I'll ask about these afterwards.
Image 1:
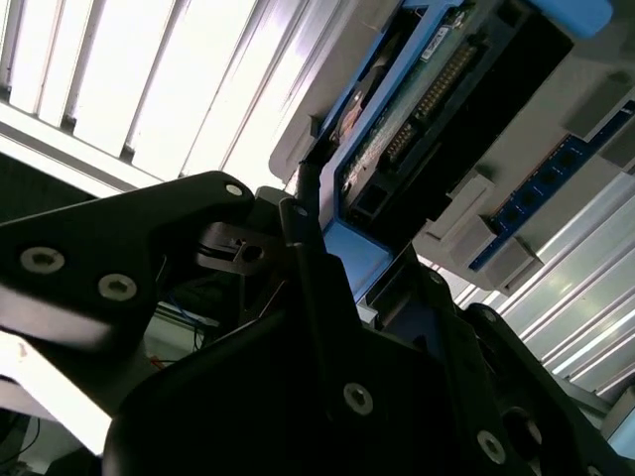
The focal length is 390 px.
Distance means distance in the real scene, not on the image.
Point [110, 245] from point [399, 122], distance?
~78 millimeters
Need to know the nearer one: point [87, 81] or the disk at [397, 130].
the disk at [397, 130]
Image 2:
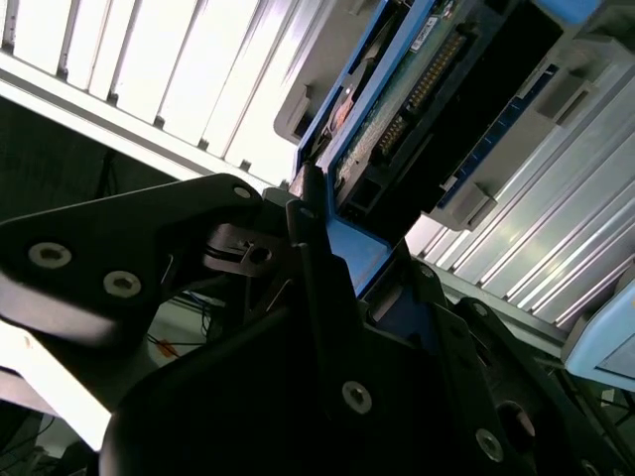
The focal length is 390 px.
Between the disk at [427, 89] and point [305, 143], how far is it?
~123 millimeters
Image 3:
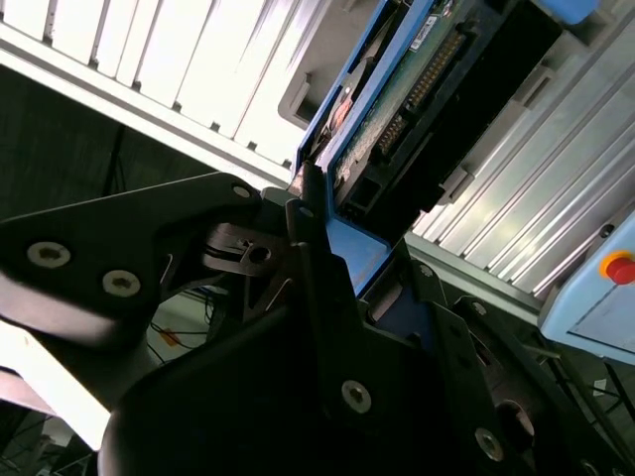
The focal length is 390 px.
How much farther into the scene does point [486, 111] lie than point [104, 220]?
~35 millimeters
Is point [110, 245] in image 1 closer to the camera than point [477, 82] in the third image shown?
yes
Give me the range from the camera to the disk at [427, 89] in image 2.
~115 millimeters
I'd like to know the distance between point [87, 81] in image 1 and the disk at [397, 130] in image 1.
~221 millimeters
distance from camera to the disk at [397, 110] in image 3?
~121 millimeters
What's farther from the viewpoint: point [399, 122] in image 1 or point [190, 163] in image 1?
point [190, 163] in image 1
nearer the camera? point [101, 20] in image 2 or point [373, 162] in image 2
point [373, 162] in image 2
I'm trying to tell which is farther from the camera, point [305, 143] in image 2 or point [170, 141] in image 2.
point [170, 141] in image 2
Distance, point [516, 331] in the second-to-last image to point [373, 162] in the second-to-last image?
~425 millimeters
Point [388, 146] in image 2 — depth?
~123 millimeters
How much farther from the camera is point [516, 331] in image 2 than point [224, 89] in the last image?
94 millimeters
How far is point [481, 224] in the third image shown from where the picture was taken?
~448 millimeters
